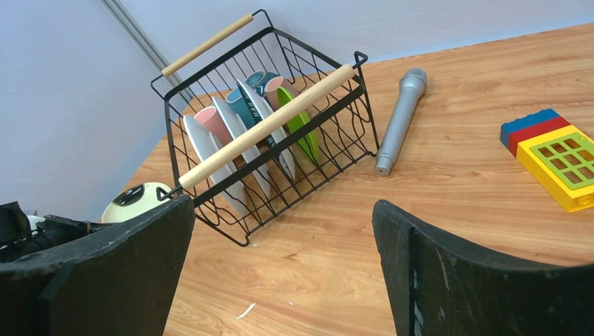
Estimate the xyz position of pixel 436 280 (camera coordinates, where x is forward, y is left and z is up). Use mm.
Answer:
(81, -38, -31)

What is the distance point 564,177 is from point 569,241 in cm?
7.1

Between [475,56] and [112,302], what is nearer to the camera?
[112,302]

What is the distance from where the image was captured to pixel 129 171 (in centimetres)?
89.8

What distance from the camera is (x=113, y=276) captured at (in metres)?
0.08

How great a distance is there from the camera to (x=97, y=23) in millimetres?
822

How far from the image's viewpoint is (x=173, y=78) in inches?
39.53

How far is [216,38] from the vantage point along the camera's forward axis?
0.69 m

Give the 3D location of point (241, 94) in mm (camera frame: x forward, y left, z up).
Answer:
(570, 100, 137)

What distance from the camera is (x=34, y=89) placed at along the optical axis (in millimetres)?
710

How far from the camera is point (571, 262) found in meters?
0.32

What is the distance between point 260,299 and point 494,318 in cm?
42.1

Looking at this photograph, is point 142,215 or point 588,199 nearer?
point 142,215

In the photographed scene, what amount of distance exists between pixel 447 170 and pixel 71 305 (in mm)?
471

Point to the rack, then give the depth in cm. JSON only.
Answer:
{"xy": [266, 126], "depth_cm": 35.9}

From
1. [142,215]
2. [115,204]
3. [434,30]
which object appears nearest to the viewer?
[142,215]

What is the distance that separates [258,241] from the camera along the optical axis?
50.9 centimetres

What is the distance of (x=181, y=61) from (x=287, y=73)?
27.7cm
